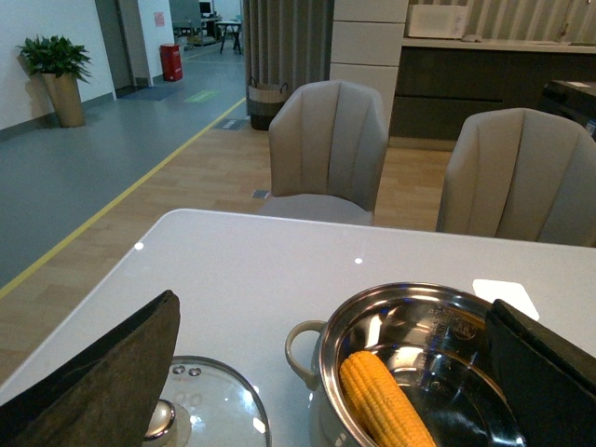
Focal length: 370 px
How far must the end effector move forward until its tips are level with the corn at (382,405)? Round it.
14 cm ahead.
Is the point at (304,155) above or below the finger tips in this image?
The point at (304,155) appears above the finger tips in the image.
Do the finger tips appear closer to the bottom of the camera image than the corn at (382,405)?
No.
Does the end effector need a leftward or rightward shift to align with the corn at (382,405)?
Should be right.
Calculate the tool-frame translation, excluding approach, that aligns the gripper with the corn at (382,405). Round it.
Go 7 cm to the right and 25 cm down.
